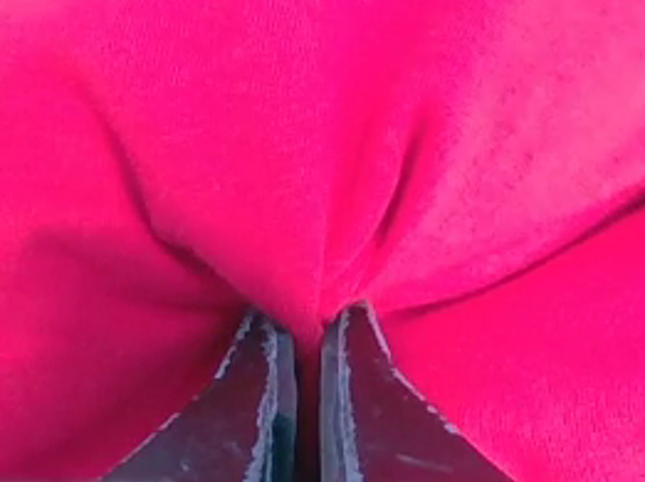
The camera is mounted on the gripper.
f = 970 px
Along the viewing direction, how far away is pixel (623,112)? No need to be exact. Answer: approximately 14 centimeters
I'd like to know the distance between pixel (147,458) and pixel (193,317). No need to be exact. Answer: approximately 4 centimeters
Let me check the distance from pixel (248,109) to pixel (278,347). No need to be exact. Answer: approximately 3 centimeters
